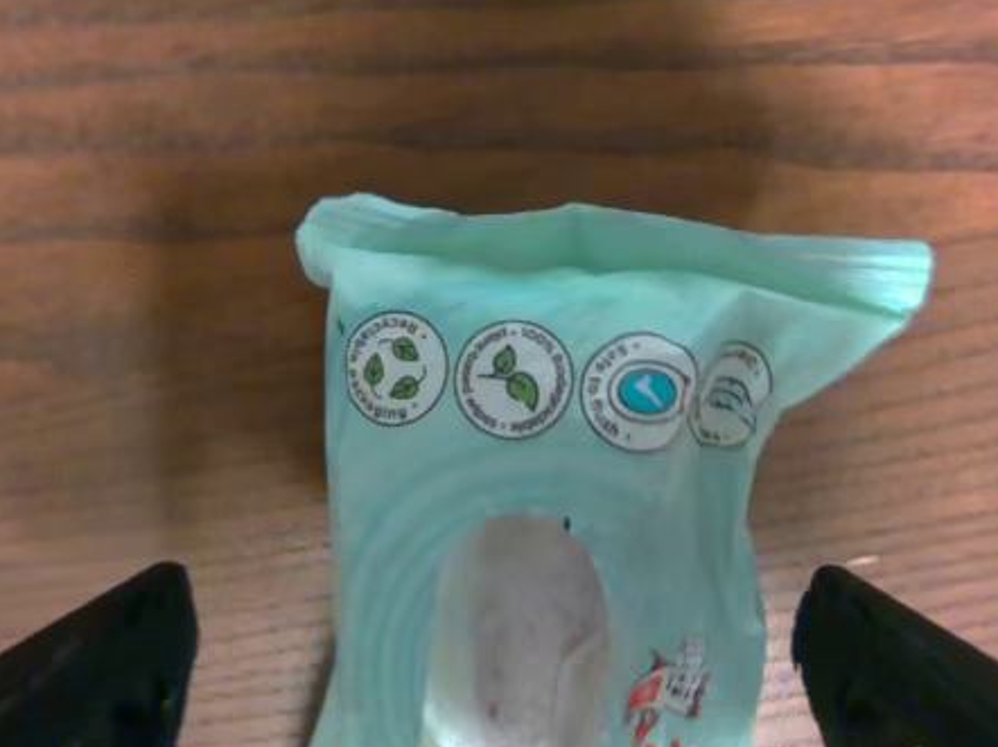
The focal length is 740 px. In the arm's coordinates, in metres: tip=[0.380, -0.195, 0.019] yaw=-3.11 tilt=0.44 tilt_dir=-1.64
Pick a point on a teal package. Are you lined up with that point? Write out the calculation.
Teal package: at (579, 348)
Spot straight below the gripper: (483, 607)
Offset right in the picture ~ 0.011 m
Offset up in the picture ~ 0.034 m
Picture right, in the arm's axes = (cos(yaw), sin(yaw)) = (cos(-3.11), sin(-3.11)) = (-1.000, -0.032)
Picture up, in the arm's axes = (-sin(yaw), cos(yaw)) = (0.032, -1.000)
Move = offset right * picture right + offset up * picture up = 0.011 * (-1.000, -0.032) + 0.034 * (0.032, -1.000) = (-0.010, -0.034) m
Goal = tip + move = (0.380, -0.195) + (-0.010, -0.034) = (0.370, -0.229) m
Distance to move = sqrt((-0.010)**2 + (-0.034)**2) = 0.035 m
Lined up (within 0.02 m)? 0.035 >= 0.02, so no
